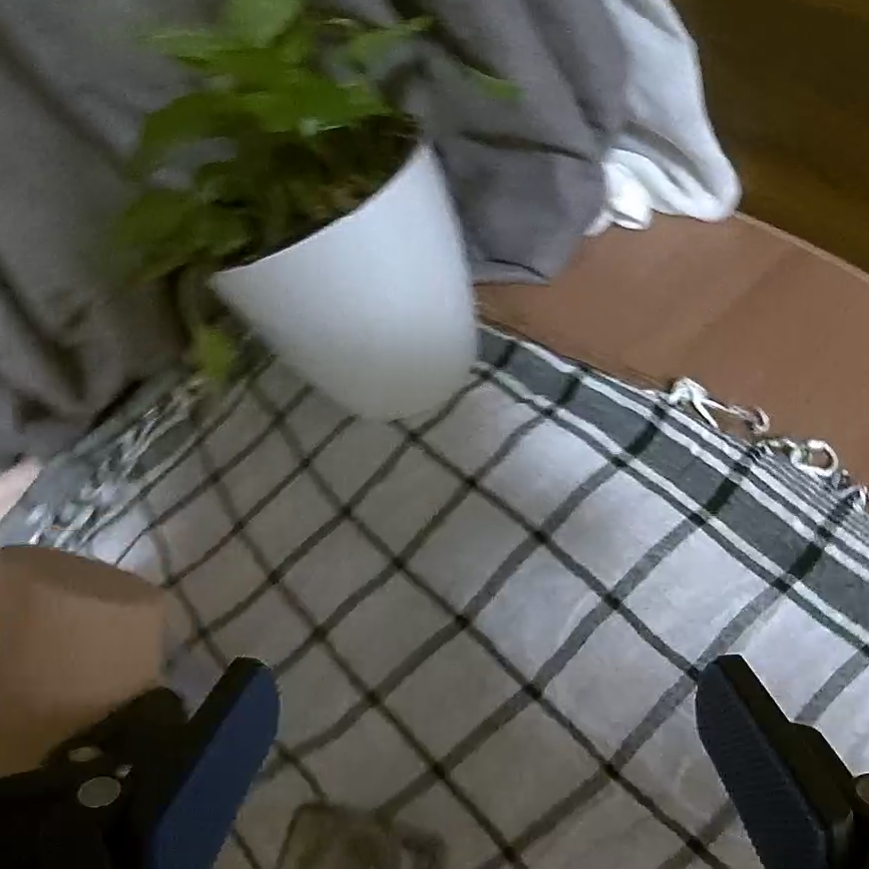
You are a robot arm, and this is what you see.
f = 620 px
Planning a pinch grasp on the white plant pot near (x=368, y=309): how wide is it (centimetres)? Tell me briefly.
Width-wise, the white plant pot near (x=368, y=309) comes in at 12 centimetres.
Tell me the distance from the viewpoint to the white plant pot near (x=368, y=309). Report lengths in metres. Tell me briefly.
The white plant pot near (x=368, y=309) has a depth from the camera of 0.30 metres.
